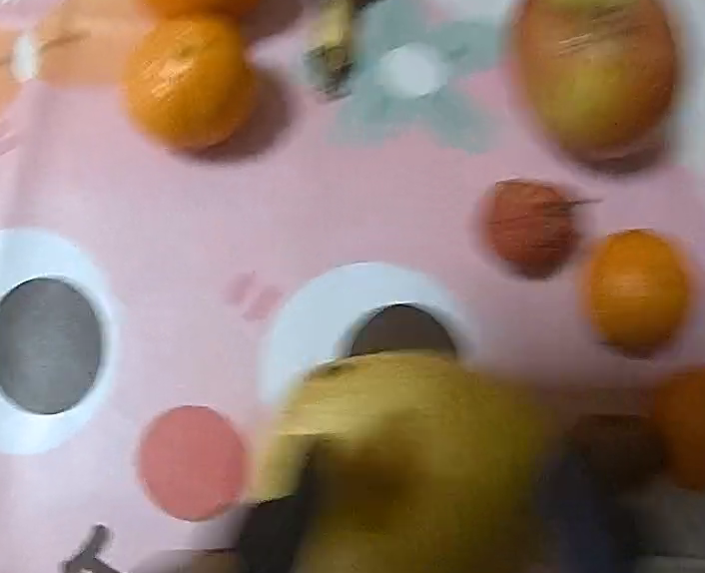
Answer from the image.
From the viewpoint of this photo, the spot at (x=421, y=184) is 20 centimeters away.
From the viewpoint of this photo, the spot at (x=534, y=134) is 21 centimeters away.
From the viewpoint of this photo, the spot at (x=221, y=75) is 16 centimeters away.
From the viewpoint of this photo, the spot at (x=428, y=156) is 20 centimeters away.
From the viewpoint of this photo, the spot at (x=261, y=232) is 19 centimeters away.
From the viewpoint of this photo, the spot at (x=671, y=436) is 17 centimeters away.
